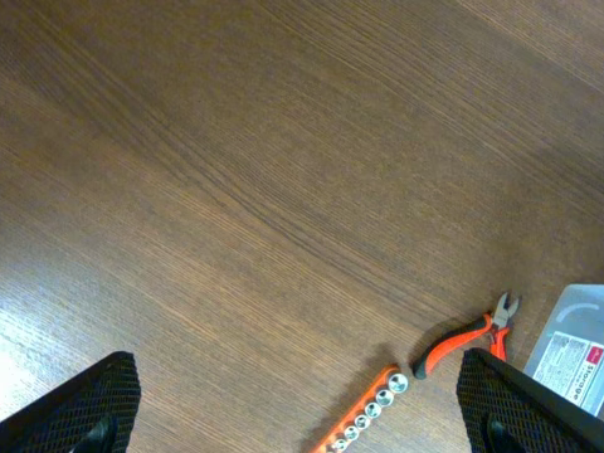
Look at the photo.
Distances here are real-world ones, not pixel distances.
Measure how far the spot at [461, 285] and the spot at [330, 147] are from each other. -> About 17.0 cm.
Measure how far the spot at [561, 212] and the spot at [235, 286] are from each other. -> About 30.3 cm.
Measure how far the spot at [386, 66] and the spot at [29, 410] are from each other. -> About 37.8 cm.
delta depth the spot at [386, 66] vs the spot at [29, 410]? -> About 31.0 cm.
Looking at this photo, what's the depth of the spot at [461, 285]? -> About 36.4 cm.
How much distance separates the camera from the spot at [330, 147]? -> About 36.9 cm.
